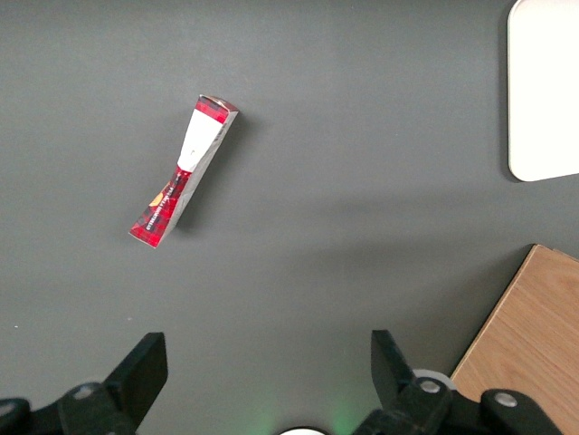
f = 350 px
Input: I want to know how far pixel 88,52 is from the camera.
Options: 1854 millimeters | 964 millimeters | 502 millimeters
Output: 502 millimeters
Input: Camera-to-pixel 316,168 range?
Options: 69 millimeters | 276 millimeters | 138 millimeters | 550 millimeters
Output: 550 millimeters
Input: Tell me the distance from the viewpoint to pixel 439,192.
Options: 1129 millimeters | 561 millimeters
Output: 561 millimeters
Input: Determine whether pixel 257,278 is positioned at a distance of less than 460 millimeters from the camera.
Options: Yes | No
Output: No
Input: pixel 306,250 further than 1000 millimeters from cam
Options: No | Yes
Output: No
Input: How far into the scene is pixel 443,385, counting from the camera?
Options: 52 millimeters | 26 millimeters | 104 millimeters
Output: 104 millimeters
Input: For the log: distance between pixel 316,168 and pixel 88,52?
Options: 371 millimeters | 216 millimeters
Output: 371 millimeters
